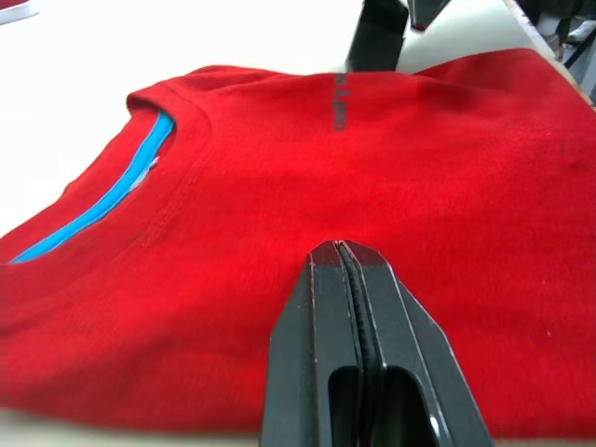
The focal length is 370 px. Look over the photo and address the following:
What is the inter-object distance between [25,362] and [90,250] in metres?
0.036

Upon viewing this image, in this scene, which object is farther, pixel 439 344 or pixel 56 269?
pixel 56 269

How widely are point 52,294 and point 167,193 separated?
46mm

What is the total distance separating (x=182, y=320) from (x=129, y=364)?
15 mm

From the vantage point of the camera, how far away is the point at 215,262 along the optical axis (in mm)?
103

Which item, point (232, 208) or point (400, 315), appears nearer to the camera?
point (400, 315)

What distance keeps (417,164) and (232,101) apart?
0.292 feet

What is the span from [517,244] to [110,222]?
0.125 metres

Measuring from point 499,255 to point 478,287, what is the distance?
0.040 ft

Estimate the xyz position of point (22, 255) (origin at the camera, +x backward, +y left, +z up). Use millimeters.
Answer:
(-124, 95, -11)

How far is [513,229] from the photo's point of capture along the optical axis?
0.328 ft

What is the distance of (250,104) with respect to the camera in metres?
0.161

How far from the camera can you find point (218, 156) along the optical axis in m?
0.135

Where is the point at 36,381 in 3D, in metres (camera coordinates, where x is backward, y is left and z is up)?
(-0.086, 0.063, -0.038)

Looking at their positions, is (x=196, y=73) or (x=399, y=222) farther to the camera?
(x=196, y=73)

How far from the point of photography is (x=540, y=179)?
0.109 m

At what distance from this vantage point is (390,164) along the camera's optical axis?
0.407 feet

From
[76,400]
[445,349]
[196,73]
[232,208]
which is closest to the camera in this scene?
[445,349]

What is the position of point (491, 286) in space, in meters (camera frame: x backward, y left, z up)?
(-0.090, -0.048, -0.016)

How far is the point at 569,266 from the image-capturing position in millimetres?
94

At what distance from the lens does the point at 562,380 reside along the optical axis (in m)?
0.077

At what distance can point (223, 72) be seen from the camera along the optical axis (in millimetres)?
192

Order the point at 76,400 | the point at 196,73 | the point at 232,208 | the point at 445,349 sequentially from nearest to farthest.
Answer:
the point at 445,349 < the point at 76,400 < the point at 232,208 < the point at 196,73
